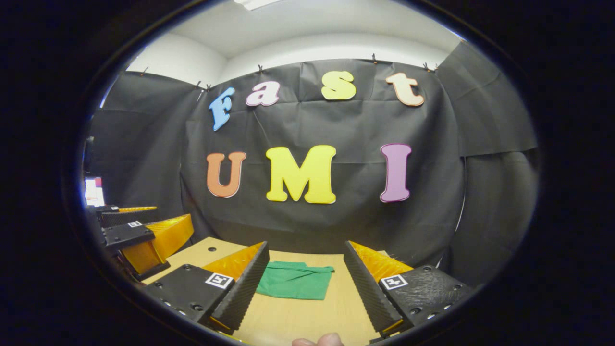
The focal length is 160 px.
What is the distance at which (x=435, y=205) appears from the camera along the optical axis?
0.62 metres

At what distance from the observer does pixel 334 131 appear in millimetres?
754

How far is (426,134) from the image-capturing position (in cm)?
65.0

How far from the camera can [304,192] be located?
29.24 inches

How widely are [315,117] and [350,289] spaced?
950mm

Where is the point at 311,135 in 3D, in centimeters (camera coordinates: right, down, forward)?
(1.4, -24.6, 76.9)

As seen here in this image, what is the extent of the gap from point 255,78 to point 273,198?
1042 mm

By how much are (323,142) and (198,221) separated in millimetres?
999

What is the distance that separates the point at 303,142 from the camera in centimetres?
76.6

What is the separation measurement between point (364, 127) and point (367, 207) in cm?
46.4

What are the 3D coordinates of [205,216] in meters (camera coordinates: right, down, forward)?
(-0.667, 0.291, 0.806)

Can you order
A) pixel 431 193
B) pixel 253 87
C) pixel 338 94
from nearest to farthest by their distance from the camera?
pixel 431 193 < pixel 338 94 < pixel 253 87

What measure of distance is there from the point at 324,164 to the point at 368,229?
1.442 ft

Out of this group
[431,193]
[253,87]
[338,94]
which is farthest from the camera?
[253,87]

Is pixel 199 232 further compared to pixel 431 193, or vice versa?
pixel 199 232

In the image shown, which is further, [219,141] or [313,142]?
[219,141]

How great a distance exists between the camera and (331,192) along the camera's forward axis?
0.72 m

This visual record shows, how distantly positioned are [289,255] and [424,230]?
76.7 centimetres

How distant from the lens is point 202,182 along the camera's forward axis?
825 mm

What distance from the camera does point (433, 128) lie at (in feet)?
2.11

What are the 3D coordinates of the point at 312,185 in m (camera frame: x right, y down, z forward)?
(0.015, 0.043, 0.736)

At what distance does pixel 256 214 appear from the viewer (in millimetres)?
763

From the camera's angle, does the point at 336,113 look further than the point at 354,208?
Yes
